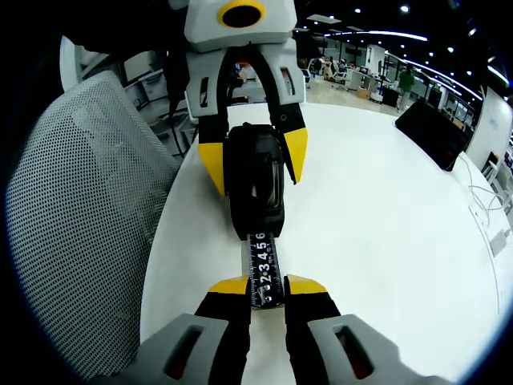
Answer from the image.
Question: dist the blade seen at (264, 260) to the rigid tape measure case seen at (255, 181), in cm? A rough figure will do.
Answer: 6 centimetres

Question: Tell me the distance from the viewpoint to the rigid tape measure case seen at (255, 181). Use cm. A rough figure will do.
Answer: 12 centimetres

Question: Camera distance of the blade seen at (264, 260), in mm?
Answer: 124 millimetres

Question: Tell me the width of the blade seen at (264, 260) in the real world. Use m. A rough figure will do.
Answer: 0.02 metres

